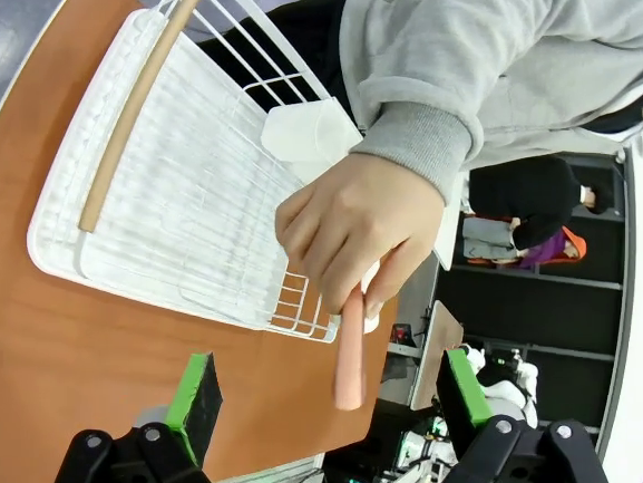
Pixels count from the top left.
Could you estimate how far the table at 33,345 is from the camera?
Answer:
Along the camera's viewing axis, the table at 33,345 is 0.32 m out.
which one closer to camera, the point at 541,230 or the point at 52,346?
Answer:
Between the point at 541,230 and the point at 52,346, the lens is nearest to the point at 52,346.
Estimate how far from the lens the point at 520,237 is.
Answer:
From where the picture was taken, the point at 520,237 is about 2.35 m away.
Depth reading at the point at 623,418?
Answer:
The range from the camera to the point at 623,418 is 3.42 m.
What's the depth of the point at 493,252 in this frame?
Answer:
Seen from the camera, the point at 493,252 lies at a depth of 3.20 m.
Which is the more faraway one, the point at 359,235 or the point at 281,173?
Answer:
Comparing the point at 359,235 with the point at 281,173, the object at greater depth is the point at 281,173.
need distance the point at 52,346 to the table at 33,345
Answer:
The point at 52,346 and the table at 33,345 sit about 0.02 m from each other.
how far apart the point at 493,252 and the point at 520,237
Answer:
Measured point to point, the point at 493,252 and the point at 520,237 are 0.87 m apart.
